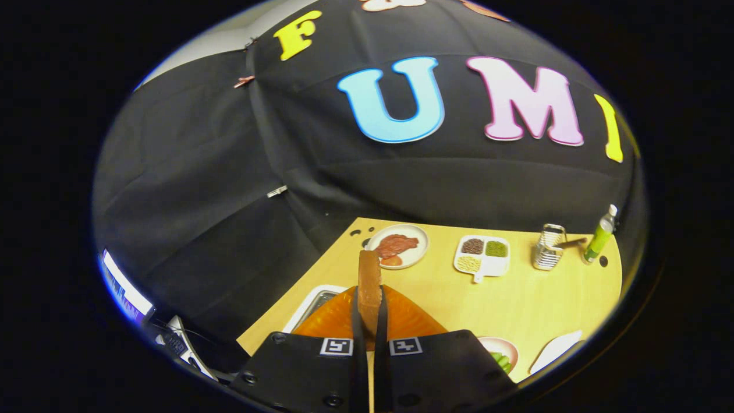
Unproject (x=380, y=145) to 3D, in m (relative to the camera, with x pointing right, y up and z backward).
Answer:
(0.045, 0.242, -0.627)

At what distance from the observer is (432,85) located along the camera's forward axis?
416mm

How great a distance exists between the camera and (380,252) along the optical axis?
58.7 cm

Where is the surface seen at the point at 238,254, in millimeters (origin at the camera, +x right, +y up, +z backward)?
(-555, -229, -664)

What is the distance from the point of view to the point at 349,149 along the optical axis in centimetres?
69.4

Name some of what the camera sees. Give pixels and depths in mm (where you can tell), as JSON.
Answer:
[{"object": "orange toaster", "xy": [401, 319], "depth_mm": 90}, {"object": "bread slice", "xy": [369, 285]}, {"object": "bench", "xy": [518, 299], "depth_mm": 294}]

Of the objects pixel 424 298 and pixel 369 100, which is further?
pixel 369 100

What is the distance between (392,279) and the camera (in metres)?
0.496

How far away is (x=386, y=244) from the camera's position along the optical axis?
0.610 m

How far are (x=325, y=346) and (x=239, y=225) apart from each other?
81.2 centimetres

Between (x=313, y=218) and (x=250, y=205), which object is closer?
(x=250, y=205)

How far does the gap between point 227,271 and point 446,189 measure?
94.7 cm

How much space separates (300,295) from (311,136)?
69.2 centimetres

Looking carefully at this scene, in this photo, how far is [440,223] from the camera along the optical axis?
69.6cm

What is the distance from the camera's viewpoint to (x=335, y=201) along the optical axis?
2.953 feet

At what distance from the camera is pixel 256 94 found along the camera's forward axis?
25.42 inches

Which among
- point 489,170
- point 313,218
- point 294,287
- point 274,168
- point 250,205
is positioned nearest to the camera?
point 489,170

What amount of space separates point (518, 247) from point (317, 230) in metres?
0.910
